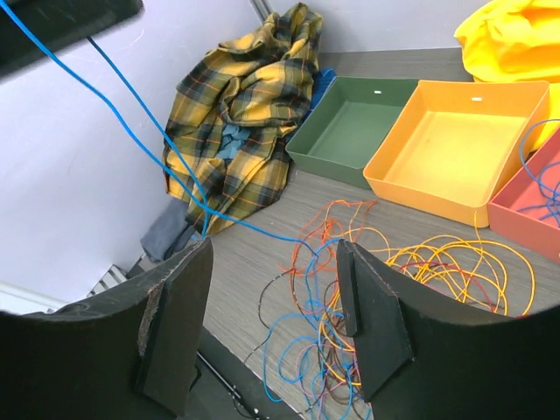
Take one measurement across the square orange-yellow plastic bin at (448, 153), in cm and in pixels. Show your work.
Actual span ≈ 20.6 cm
Opposite edges: (419, 209), (489, 83)
Apparent span = √((489 − 419)² + (209 − 83)²) = 144 px
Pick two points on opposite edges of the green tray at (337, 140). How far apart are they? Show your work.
Actual span ≈ 21.1 cm
Opposite edges: (323, 176), (369, 78)
Apparent span = √((369 − 323)² + (176 − 78)²) = 108 px
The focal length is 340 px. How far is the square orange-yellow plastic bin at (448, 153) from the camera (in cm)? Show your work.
Distance from the camera = focal length × actual span ÷ apparent span = 340 × 20.6 ÷ 144 = 48.6 cm
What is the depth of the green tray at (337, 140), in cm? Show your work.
Distance from the camera = focal length × actual span ÷ apparent span = 340 × 21.1 ÷ 108 = 66.4 cm
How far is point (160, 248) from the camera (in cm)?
72.3
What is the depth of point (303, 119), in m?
0.700
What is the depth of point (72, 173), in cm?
69.1
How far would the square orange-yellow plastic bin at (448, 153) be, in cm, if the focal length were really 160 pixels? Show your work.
Distance from the camera = focal length × actual span ÷ apparent span = 160 × 20.6 ÷ 144 = 22.9 cm
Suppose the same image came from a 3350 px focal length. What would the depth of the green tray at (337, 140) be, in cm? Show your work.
Distance from the camera = focal length × actual span ÷ apparent span = 3350 × 21.1 ÷ 108 = 654.5 cm
